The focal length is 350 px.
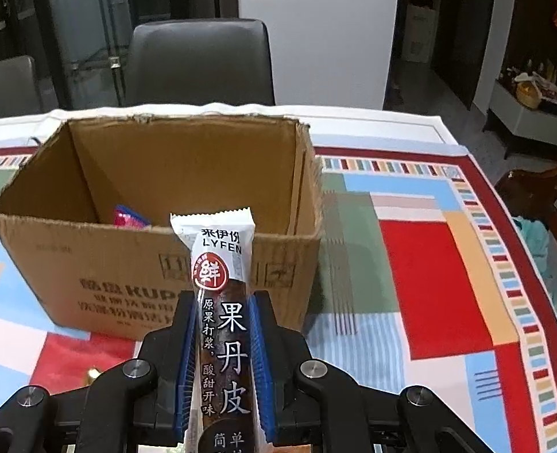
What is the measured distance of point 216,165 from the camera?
32.7cm

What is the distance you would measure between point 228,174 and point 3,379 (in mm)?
306

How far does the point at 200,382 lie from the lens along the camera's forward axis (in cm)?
10.0

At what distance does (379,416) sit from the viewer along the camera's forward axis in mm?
73

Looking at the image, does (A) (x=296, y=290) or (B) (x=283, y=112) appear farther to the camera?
(B) (x=283, y=112)

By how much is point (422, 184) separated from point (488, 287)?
0.187m

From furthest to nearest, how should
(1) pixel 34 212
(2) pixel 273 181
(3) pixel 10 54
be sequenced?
1. (3) pixel 10 54
2. (2) pixel 273 181
3. (1) pixel 34 212

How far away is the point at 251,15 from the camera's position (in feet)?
3.704

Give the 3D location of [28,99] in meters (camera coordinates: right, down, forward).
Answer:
(-0.601, -0.308, 0.667)

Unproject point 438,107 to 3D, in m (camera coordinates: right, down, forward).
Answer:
(1.244, -0.865, 2.389)

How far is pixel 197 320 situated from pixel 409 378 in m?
0.255

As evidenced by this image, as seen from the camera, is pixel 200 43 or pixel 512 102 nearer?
pixel 200 43

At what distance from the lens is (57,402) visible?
0.065m

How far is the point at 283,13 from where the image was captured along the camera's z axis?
3.691 feet

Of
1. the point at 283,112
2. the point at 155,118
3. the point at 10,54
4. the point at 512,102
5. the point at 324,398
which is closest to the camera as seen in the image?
the point at 324,398

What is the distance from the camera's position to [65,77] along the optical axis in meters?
1.378

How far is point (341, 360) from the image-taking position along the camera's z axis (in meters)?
0.298

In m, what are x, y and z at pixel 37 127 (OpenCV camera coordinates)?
(-0.485, -0.199, 0.579)

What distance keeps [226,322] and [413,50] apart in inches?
141.83

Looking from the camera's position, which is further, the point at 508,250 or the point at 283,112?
the point at 283,112

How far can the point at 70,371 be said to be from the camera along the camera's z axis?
264 millimetres

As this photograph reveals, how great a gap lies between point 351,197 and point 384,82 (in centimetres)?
106.4

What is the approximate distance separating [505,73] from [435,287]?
2.258 m
